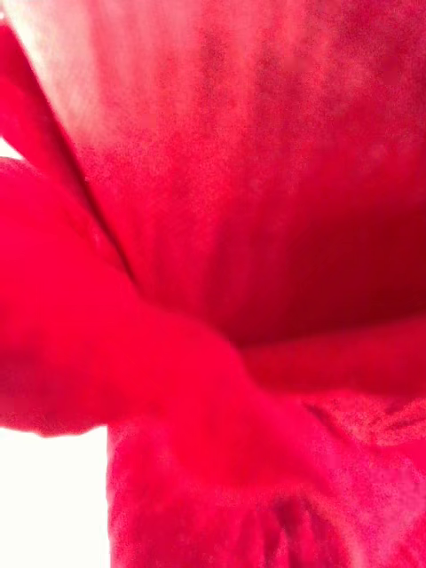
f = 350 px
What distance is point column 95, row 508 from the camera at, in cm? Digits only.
11

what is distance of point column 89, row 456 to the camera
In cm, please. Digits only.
11

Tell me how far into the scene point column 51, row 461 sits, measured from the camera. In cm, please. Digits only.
11

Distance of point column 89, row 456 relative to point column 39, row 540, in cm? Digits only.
4

